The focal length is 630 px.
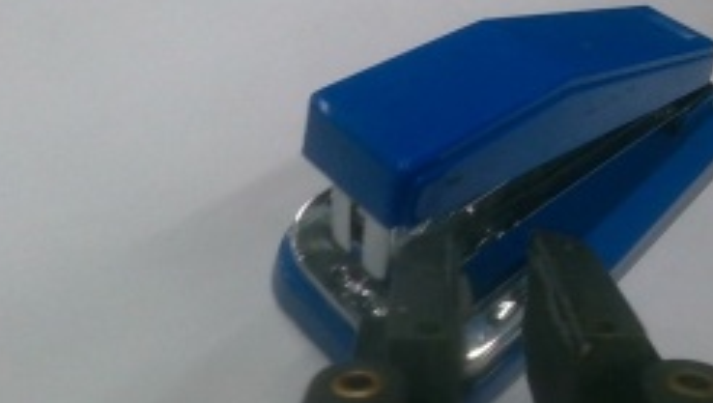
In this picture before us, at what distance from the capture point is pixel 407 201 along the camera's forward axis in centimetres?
9.2

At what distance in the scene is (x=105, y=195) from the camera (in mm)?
162

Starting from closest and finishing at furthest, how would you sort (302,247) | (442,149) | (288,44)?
1. (442,149)
2. (302,247)
3. (288,44)

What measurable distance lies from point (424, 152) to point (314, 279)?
0.046m

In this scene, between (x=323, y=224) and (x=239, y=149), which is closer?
(x=323, y=224)

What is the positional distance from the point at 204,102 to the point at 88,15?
0.190 feet

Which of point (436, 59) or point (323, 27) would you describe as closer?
point (436, 59)

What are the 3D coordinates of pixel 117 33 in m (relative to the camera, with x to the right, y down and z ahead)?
(-0.073, -0.051, 0.207)

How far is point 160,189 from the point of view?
6.44 inches

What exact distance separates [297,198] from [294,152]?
1.7 centimetres

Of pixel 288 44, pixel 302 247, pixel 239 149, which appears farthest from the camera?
pixel 288 44

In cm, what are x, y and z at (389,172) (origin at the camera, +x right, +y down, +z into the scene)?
(0.5, -0.4, 9.0)

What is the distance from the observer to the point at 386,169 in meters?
0.090

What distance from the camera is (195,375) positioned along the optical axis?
129mm

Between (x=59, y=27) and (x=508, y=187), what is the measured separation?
161 millimetres

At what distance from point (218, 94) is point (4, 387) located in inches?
3.73

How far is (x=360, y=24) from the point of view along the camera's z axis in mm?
214

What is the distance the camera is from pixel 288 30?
0.210m

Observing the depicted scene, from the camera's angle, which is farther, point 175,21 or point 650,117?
point 175,21

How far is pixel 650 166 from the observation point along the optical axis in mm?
154

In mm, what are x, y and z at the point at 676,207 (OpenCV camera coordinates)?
(82, 1, 153)

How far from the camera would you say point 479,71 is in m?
0.104

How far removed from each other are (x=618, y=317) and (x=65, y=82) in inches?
6.68
